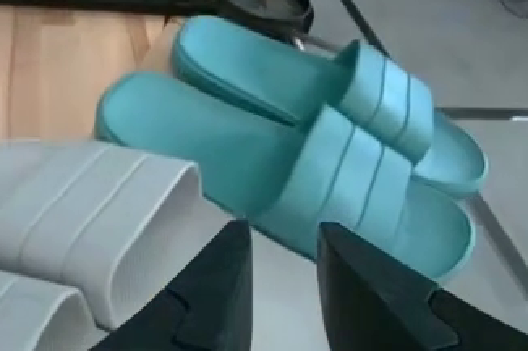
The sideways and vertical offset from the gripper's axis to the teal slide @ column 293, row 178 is 1.7 cm to the right and 6.9 cm down.
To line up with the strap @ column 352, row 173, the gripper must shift right.
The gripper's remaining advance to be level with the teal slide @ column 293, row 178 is 19.2 cm.
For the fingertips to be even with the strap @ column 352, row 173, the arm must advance 20.0 cm.
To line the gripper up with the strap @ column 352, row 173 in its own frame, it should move 5.3 cm to the right and 7.0 cm down.
